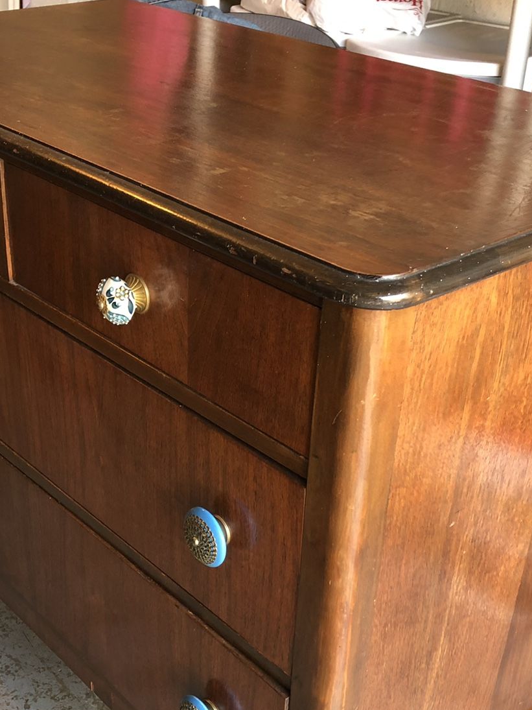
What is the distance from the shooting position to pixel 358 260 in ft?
2.17

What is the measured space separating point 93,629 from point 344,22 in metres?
1.29

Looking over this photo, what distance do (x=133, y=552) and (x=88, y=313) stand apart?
0.82ft

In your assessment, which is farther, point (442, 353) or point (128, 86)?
point (128, 86)

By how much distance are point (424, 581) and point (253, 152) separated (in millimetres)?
396

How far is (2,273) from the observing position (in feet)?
3.34

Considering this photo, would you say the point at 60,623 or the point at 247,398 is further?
the point at 60,623

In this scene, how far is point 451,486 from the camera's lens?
2.62 feet

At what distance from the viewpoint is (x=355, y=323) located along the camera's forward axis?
65 centimetres

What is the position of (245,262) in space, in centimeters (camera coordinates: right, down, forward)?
(-1, -6, 70)

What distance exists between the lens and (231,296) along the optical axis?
2.44ft

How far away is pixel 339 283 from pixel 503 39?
149 cm

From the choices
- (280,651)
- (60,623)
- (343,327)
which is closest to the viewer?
(343,327)

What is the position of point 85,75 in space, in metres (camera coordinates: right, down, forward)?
(-0.20, -0.31, 1.11)

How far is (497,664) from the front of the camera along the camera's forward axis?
990 mm

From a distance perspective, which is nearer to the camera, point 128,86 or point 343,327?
point 343,327

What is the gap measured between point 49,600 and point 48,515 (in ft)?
0.43

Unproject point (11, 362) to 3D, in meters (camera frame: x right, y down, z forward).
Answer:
(-0.28, 0.01, 1.07)

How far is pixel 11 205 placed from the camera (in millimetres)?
958

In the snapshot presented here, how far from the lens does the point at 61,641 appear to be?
118 centimetres

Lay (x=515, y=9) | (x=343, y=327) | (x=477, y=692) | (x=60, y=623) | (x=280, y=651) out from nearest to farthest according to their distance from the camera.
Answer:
(x=343, y=327) < (x=280, y=651) < (x=477, y=692) < (x=60, y=623) < (x=515, y=9)

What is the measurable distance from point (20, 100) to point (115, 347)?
30cm

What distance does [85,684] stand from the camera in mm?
1193
